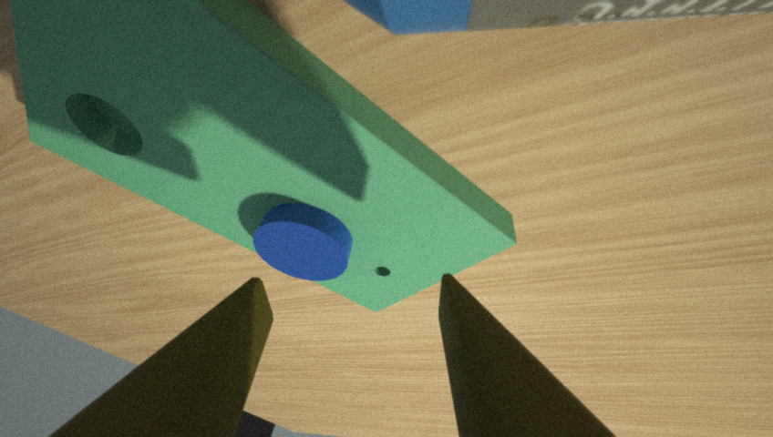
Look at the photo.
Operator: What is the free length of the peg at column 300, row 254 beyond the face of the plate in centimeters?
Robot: 0.9 cm.
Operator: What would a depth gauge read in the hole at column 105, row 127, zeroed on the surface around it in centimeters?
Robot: 1.0 cm.
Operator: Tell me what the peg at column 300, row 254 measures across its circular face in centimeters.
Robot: 3.6 cm.
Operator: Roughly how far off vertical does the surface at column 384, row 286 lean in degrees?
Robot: 90°.
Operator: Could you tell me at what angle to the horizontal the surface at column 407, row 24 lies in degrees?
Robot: 56°.
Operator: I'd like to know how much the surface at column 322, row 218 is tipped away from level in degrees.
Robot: 90°.
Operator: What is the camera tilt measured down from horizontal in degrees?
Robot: 43°.
